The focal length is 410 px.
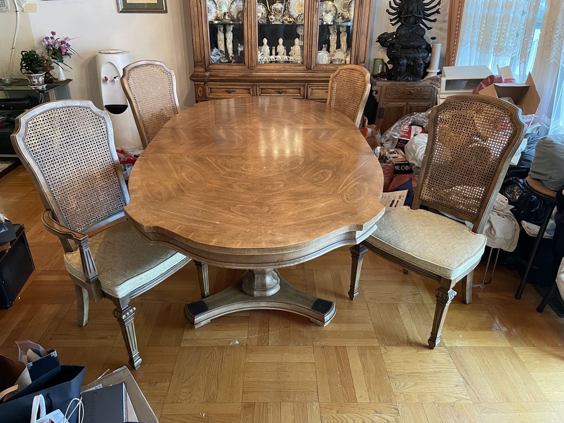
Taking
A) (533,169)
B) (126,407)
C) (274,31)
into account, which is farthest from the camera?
(274,31)

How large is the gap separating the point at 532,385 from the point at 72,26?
4.19m

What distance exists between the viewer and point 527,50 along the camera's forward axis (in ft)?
8.30

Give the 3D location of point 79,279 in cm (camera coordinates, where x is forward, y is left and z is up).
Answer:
(161, 79, -26)

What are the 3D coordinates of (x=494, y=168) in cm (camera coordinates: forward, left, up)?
(169, -87, 17)

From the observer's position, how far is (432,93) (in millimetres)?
3248

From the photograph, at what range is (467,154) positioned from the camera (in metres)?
1.77

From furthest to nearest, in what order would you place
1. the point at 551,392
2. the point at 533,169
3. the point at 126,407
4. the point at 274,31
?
the point at 274,31, the point at 533,169, the point at 551,392, the point at 126,407

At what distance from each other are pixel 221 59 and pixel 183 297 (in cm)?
215

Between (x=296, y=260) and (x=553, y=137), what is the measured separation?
1.42 meters

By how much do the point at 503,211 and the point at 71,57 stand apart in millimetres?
3745

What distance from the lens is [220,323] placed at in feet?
6.27

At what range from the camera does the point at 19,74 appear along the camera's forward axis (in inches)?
149

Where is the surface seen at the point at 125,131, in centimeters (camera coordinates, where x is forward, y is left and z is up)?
(374, 142, 73)

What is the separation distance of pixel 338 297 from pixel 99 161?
4.25 feet

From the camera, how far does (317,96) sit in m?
3.47

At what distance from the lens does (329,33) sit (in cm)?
337

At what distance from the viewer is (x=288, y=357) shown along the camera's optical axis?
173cm

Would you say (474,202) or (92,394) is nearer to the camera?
(92,394)

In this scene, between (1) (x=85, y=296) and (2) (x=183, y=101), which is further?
(2) (x=183, y=101)

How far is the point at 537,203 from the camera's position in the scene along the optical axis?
7.17 feet

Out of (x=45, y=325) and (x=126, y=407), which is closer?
(x=126, y=407)

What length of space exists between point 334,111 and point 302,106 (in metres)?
0.23
